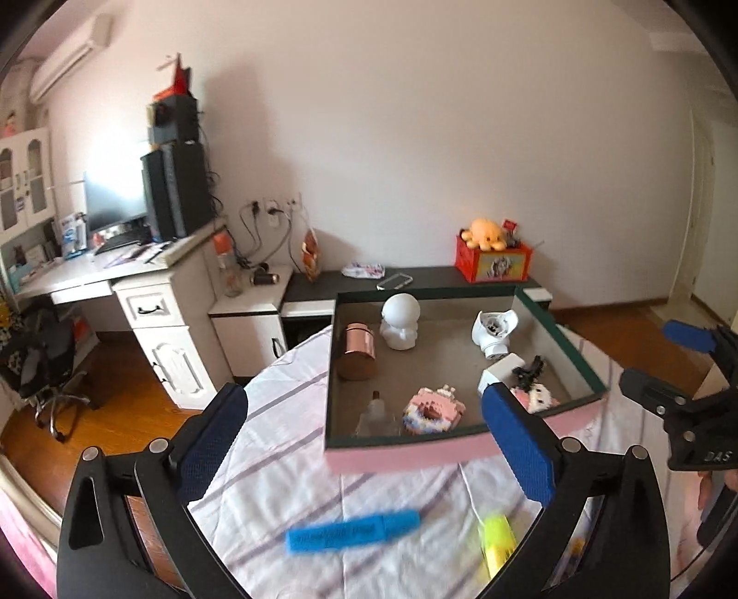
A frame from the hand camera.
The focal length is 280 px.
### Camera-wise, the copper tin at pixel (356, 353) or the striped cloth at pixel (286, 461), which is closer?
striped cloth

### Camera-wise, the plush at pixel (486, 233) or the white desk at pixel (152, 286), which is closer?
white desk

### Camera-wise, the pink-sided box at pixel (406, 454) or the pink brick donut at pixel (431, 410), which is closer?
pink-sided box

